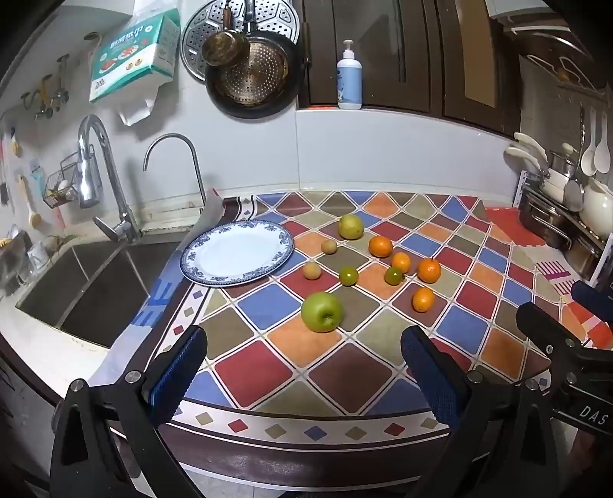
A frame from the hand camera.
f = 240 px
what depth is the worktop at (345, 387) at
A: 13 cm
B: 22 cm
B
From where this photo was taken, how far away is the spot at pixel (408, 321)?
A: 129 cm
B: 29 cm
C: 61 cm
B
is the spot at pixel (210, 297) behind the spot at pixel (179, 382) depth-wise
A: Yes
B: No
A
Compute the depth of the spot at pixel (188, 356) in camera coordinates.
A: 12 cm
B: 8 cm
C: 25 cm
D: 17 cm
B
From the camera's point of view, is the spot at pixel (299, 58) more than 20 cm away?
A: No
B: Yes
B
